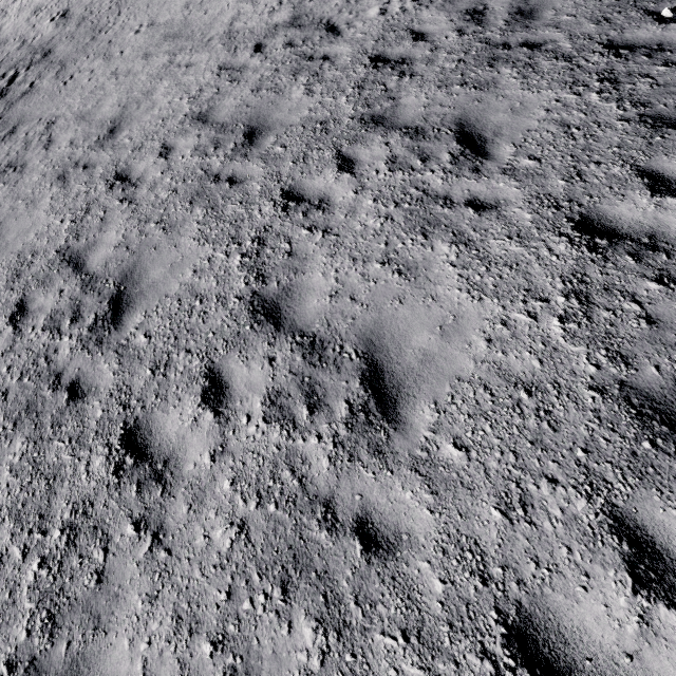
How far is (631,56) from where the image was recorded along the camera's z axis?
5293 millimetres

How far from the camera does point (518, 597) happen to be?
99.0 inches

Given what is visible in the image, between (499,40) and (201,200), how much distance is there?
628 cm

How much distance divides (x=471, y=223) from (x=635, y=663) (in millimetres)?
4212

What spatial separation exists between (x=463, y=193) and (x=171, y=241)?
178 inches

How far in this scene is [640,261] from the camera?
11.8 ft

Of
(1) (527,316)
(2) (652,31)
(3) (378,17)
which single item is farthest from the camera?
(3) (378,17)

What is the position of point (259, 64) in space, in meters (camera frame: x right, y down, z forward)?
(-1.89, -6.54, 8.10)

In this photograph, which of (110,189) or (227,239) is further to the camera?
(110,189)

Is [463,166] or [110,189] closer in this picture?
[463,166]

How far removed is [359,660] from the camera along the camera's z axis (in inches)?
99.6

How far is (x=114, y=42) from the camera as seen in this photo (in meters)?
11.3

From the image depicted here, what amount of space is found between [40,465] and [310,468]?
10.8 feet

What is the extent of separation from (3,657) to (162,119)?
30.4 feet

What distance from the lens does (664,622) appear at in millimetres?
2295

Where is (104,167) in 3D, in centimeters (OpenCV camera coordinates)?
(-503, -367, 727)

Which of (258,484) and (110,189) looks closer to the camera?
(258,484)

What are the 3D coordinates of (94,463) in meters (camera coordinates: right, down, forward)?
(-2.75, 1.41, 3.82)

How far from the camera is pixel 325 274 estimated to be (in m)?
4.46

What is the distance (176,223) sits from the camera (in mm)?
5707

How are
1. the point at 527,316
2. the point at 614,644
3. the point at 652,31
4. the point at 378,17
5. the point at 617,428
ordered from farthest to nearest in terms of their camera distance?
the point at 378,17 → the point at 652,31 → the point at 527,316 → the point at 617,428 → the point at 614,644

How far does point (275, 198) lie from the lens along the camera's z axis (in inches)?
216

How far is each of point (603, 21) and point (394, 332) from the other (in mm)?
7097
